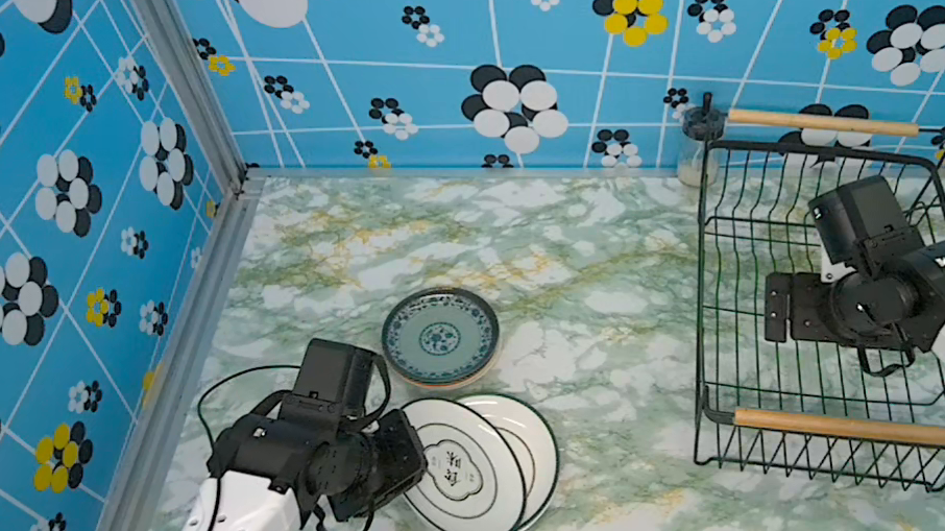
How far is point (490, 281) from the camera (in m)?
1.093
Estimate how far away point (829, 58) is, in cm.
111.4
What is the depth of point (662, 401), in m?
0.977
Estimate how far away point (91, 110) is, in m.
0.903
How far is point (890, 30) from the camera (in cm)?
107.2
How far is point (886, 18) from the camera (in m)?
1.056
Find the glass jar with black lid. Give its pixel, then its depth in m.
(702, 125), 1.156 m
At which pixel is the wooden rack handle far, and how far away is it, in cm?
(808, 121), 101.5 cm
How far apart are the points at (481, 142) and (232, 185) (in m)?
0.413
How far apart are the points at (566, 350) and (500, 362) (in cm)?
9.1
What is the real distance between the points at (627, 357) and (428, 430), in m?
0.290
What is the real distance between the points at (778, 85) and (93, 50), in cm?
91.1
